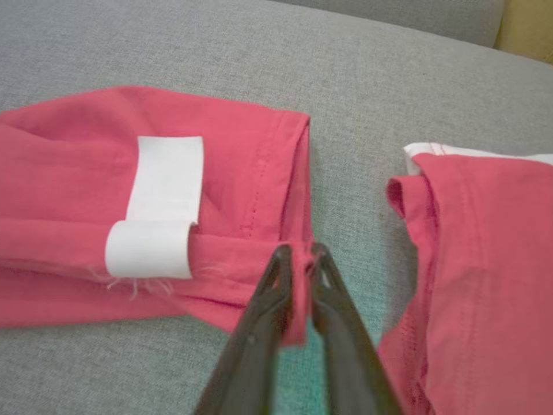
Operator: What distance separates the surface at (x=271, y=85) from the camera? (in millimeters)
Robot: Around 178 millimeters.
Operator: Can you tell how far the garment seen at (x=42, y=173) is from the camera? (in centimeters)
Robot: Around 12.4 centimeters.
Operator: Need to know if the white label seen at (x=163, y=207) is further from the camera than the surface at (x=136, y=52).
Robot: No.
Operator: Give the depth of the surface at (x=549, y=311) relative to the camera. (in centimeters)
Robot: Around 9.2 centimeters.
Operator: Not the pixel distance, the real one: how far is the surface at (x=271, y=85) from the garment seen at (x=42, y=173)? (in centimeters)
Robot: Around 12.4 centimeters.
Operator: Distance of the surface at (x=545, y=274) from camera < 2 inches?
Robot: No.
